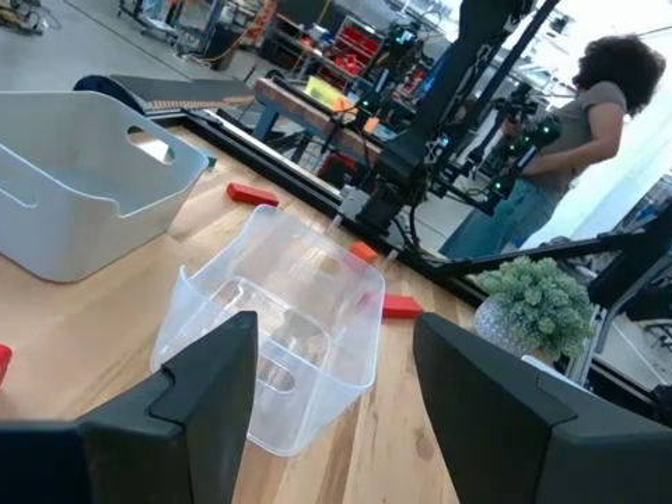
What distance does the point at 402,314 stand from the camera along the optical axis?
1.941ft

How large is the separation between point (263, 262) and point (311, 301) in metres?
0.063

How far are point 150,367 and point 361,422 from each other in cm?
17.7

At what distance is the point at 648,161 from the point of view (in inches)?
138.80

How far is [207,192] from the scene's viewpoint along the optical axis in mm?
587

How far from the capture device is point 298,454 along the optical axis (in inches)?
12.26

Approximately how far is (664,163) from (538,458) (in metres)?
4.223

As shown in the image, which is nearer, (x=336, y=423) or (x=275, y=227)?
(x=336, y=423)

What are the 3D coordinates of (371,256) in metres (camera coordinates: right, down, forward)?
(0.049, 0.007, 0.653)

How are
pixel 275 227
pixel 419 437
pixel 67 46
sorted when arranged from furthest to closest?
pixel 67 46 → pixel 275 227 → pixel 419 437

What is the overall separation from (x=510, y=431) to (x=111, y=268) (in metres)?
0.358

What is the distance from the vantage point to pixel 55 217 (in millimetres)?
281

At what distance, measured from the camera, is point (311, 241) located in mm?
444

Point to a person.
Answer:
(562,143)

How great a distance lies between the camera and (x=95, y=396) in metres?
0.259

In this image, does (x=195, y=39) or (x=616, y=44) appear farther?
(x=195, y=39)

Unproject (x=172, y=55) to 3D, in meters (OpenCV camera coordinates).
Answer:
(-1.471, -1.770, 3.978)

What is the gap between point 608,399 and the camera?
800 millimetres
